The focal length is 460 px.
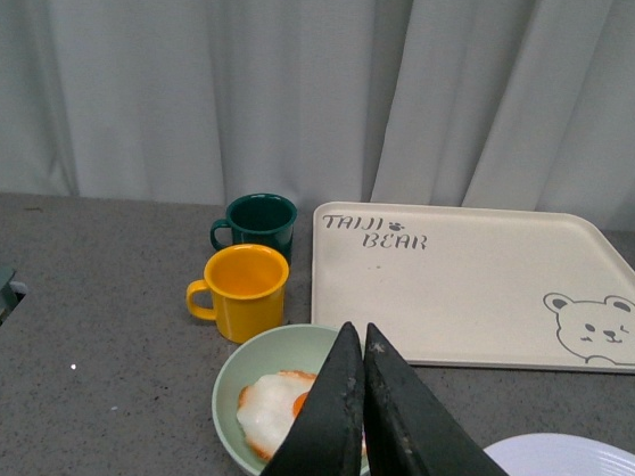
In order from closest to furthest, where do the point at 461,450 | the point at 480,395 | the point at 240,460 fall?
the point at 461,450 < the point at 240,460 < the point at 480,395

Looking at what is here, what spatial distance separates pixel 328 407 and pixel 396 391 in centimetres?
1.2

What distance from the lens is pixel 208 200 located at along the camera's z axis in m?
0.641

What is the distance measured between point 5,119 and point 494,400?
2.145 feet

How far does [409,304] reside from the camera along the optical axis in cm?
48.9

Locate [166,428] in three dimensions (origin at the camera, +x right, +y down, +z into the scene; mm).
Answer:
(-120, 152, 353)

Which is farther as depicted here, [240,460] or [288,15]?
[288,15]

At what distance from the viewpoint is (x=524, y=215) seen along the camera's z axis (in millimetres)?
639

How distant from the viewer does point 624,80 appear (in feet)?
1.735

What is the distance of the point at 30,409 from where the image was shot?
1.182ft

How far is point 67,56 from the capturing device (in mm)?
532

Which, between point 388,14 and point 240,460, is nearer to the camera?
point 240,460

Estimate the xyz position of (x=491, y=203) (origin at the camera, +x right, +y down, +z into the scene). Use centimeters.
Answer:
(24.0, -4.8, 63.2)

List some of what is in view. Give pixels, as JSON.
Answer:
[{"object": "yellow mug", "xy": [246, 289]}]

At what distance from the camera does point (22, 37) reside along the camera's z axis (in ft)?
1.740

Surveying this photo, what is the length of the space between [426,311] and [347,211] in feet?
0.669

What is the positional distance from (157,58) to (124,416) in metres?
0.391

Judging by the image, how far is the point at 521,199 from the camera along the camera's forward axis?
626mm
